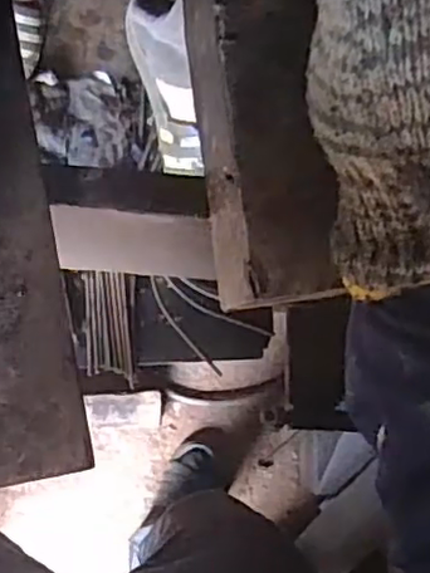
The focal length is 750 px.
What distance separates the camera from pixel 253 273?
0.890ft

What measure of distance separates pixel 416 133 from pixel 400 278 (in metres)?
0.046

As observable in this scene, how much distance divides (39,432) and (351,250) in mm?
119

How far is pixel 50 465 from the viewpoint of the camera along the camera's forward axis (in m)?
0.247

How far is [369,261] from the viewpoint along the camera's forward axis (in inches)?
9.55

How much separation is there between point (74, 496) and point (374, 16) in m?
1.136

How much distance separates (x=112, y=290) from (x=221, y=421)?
20.30 inches

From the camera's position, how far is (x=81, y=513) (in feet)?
3.973

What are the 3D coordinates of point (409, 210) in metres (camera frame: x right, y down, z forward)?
(0.056, -0.021, 0.232)

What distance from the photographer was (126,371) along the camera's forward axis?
85.6 centimetres

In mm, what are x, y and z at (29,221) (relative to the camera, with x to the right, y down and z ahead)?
(-64, -22, 254)

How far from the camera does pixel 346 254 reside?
25.0cm

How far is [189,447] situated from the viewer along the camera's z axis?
1249 mm

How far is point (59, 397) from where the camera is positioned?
250 millimetres

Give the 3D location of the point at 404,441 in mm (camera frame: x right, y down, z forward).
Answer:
(69, 58, 283)

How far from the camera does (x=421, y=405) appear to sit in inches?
10.61
